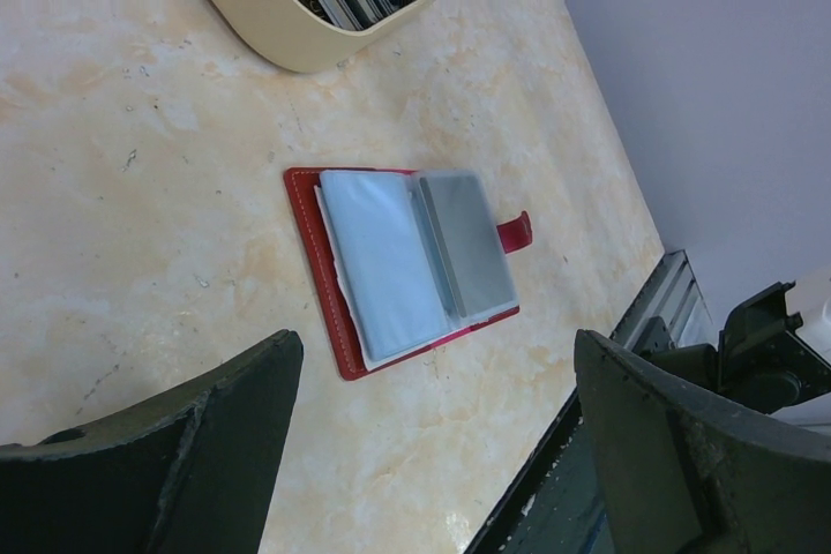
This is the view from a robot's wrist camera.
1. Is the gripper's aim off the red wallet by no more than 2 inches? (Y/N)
N
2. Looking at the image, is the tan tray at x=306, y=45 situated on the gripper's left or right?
left
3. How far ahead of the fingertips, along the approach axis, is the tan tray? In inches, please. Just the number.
5.8
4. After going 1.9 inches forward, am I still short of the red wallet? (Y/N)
Y
